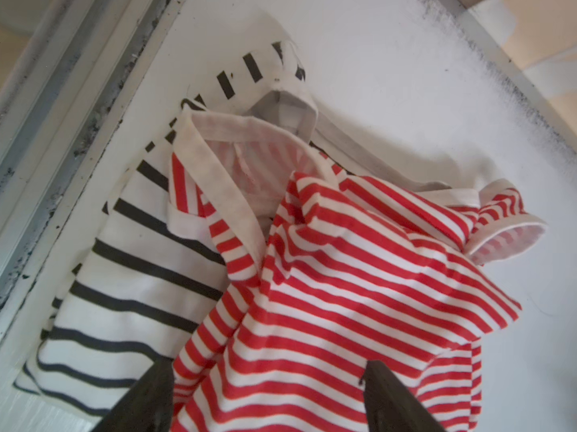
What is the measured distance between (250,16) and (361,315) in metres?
0.175

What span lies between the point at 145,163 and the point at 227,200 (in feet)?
0.144

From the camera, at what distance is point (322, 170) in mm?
129

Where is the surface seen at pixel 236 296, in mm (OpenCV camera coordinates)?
(-23, 34, 117)

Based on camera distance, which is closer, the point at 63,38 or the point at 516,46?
the point at 63,38

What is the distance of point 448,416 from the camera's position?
183 mm

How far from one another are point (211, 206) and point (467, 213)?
173 millimetres

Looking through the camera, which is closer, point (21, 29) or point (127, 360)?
point (127, 360)

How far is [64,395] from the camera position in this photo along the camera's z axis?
11.7cm

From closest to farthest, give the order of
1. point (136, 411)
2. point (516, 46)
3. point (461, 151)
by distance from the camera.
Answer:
point (136, 411)
point (461, 151)
point (516, 46)

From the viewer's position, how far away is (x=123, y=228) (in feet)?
0.370

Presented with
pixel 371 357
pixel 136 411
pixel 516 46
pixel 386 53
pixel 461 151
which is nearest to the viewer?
pixel 136 411

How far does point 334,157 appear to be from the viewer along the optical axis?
187mm

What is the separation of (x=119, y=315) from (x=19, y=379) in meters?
0.080

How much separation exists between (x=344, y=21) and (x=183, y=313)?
0.671 ft

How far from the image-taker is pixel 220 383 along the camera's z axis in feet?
0.347

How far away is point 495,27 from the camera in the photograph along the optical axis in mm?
254

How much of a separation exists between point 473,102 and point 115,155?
0.273m

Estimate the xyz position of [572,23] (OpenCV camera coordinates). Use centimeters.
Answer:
(22.3, -14.2, 23.3)

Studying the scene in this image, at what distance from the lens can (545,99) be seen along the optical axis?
0.285 m

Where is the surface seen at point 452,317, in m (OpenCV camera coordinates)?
(0.086, 0.050, 0.148)

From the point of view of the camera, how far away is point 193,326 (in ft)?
0.443

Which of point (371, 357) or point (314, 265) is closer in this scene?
point (314, 265)
